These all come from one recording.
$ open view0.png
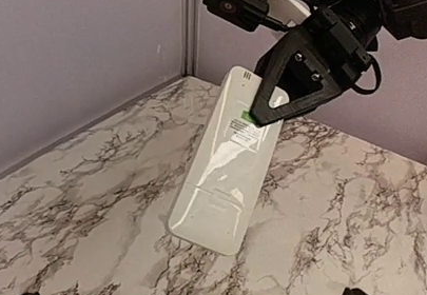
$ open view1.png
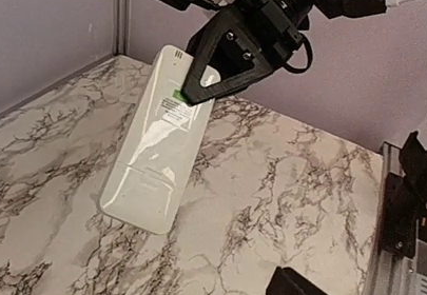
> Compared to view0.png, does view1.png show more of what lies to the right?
Yes.
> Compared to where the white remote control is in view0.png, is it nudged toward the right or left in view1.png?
Left.
